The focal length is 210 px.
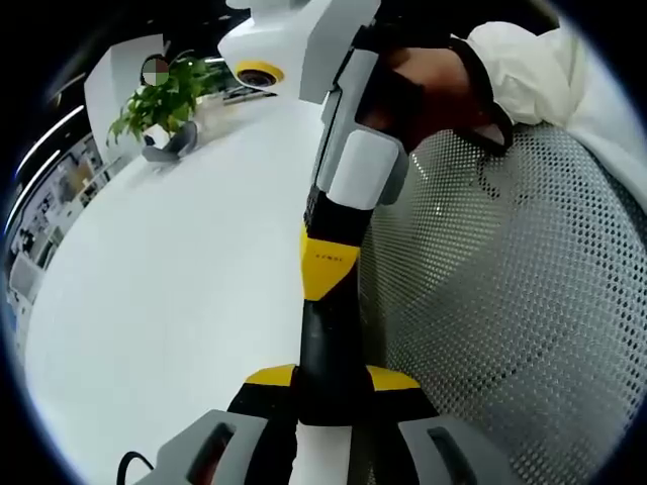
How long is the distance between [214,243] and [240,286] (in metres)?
0.07

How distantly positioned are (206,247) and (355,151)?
185mm

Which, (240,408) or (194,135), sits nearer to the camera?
(240,408)

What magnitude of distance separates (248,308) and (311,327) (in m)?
0.07

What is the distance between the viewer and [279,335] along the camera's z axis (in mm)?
138

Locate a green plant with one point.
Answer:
(162, 99)

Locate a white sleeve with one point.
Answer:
[536, 71]

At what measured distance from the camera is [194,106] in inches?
14.90

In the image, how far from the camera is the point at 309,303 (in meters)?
0.12

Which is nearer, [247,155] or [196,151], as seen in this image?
[247,155]

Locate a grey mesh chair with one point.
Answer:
[505, 323]

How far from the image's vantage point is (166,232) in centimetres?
21.5

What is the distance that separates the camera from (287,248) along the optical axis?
0.19 m

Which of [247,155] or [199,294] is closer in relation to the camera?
[199,294]

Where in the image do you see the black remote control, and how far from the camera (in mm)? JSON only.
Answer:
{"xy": [328, 355], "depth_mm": 102}

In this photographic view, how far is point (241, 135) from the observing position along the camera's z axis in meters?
0.44

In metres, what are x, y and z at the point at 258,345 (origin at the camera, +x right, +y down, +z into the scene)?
(-0.053, 0.060, 0.133)

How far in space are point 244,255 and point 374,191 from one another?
14.2 cm

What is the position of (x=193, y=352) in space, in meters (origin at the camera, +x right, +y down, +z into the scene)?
(-0.108, 0.072, 0.126)

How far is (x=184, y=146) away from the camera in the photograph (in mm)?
418

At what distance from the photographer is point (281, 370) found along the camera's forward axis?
3.76 inches
